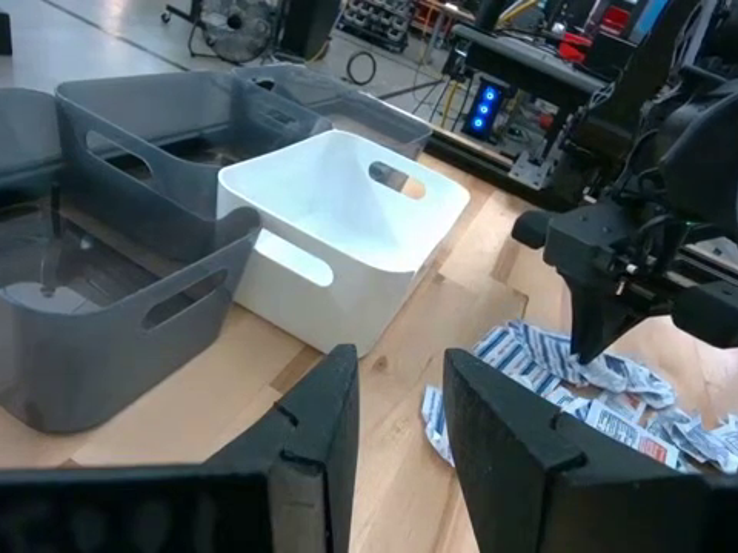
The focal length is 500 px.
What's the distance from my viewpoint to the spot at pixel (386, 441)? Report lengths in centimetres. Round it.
29 cm

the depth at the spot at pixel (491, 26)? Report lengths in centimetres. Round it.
125 cm

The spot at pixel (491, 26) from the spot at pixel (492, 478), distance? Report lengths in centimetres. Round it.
138 cm

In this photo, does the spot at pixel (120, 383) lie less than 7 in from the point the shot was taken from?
no

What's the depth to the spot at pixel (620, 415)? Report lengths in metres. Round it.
0.36 m

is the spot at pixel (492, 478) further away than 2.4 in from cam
yes

